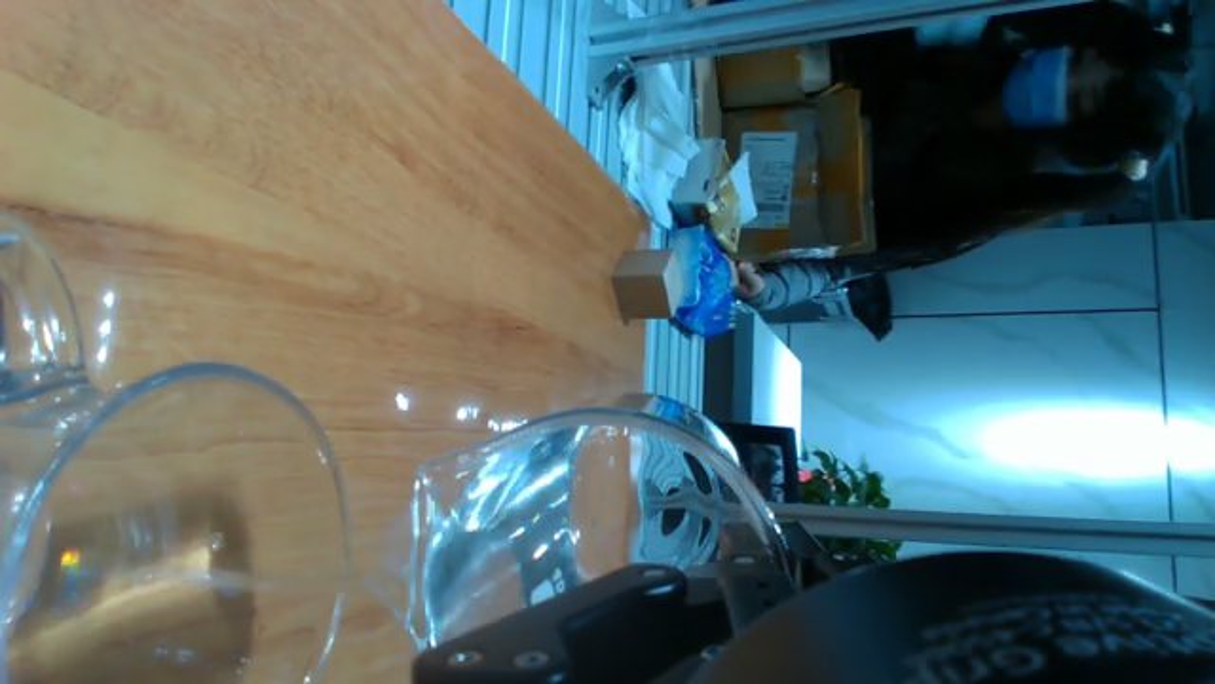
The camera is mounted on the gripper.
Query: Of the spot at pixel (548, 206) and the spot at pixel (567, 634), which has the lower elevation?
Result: spot at pixel (548, 206)
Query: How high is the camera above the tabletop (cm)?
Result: 27.3
